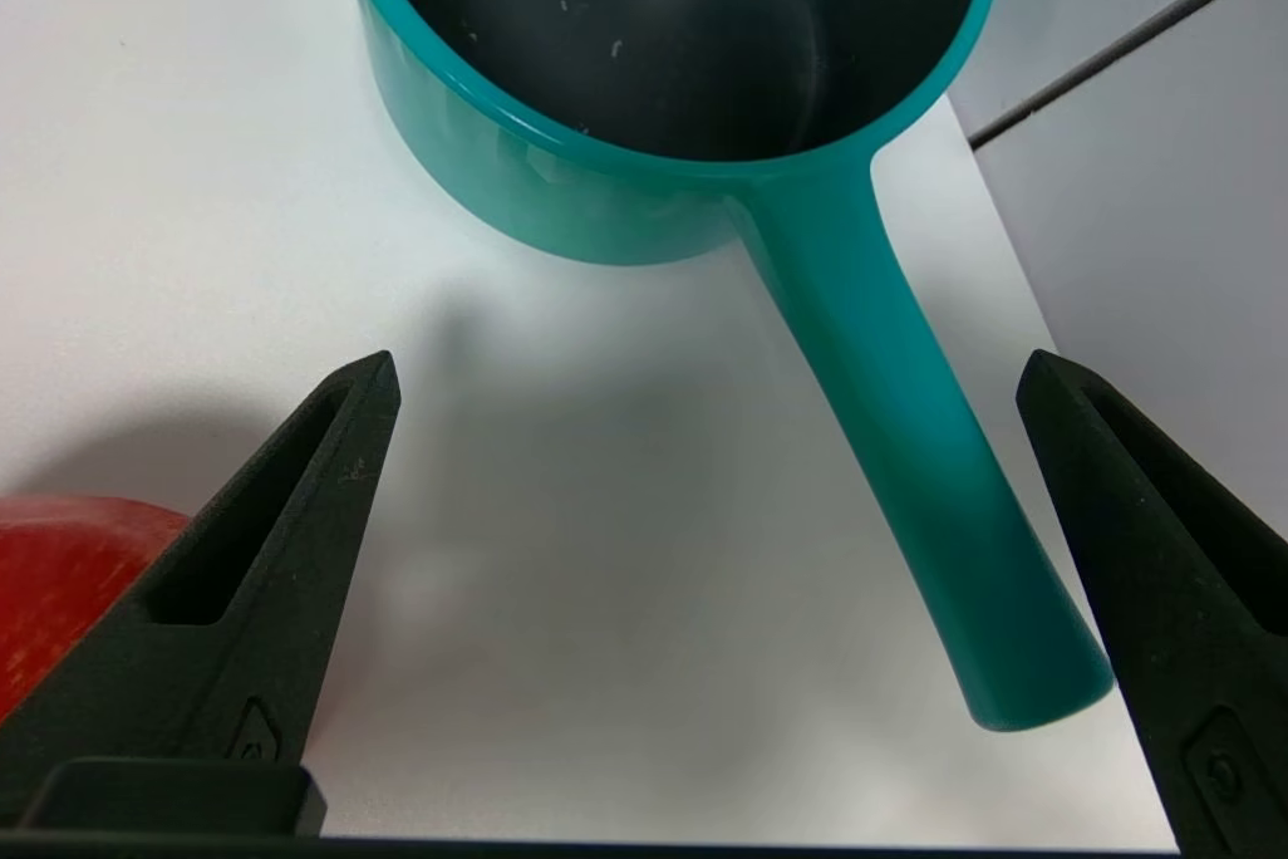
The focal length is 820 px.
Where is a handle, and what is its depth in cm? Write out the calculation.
Pixel: (1022, 649)
Endpoints: (790, 174), (1053, 718)
Size in pixels = √((1053 - 790)² + (718 - 174)²) = 604 px
Physical size ≈ 8.7 cm
Distance from the camera = focal length × physical size / size in pixels = 820 × 8.7 / 604 = 11.8 cm
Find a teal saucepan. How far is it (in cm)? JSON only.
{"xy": [648, 101], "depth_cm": 19.2}
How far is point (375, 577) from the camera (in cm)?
16.9
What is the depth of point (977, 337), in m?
0.211
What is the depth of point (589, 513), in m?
0.182
